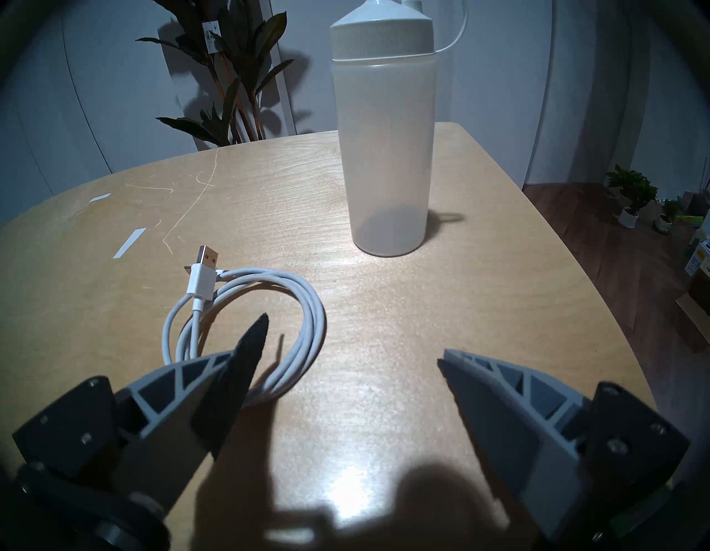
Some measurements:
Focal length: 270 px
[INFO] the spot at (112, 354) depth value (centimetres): 14
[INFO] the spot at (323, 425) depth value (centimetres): 11
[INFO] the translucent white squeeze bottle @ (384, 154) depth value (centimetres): 13
